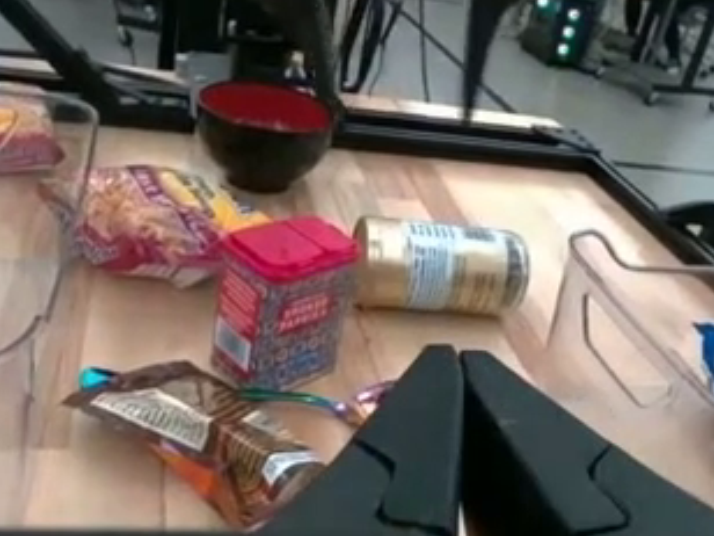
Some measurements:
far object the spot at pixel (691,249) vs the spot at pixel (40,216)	the spot at pixel (691,249)
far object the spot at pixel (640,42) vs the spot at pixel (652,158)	the spot at pixel (640,42)
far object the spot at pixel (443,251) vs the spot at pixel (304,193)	the spot at pixel (304,193)
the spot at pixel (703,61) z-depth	5192 millimetres
